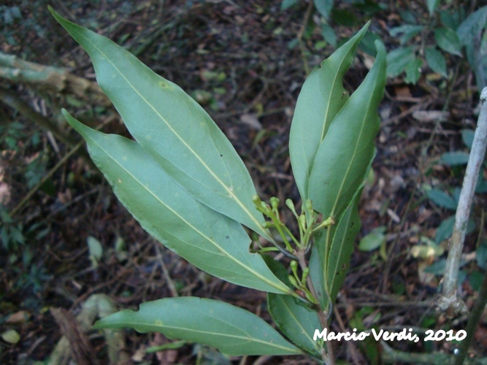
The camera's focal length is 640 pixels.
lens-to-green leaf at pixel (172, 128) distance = 220 mm.
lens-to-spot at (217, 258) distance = 224 mm.
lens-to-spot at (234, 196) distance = 222 mm.
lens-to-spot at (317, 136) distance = 220 mm.
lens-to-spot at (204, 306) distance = 226 mm.
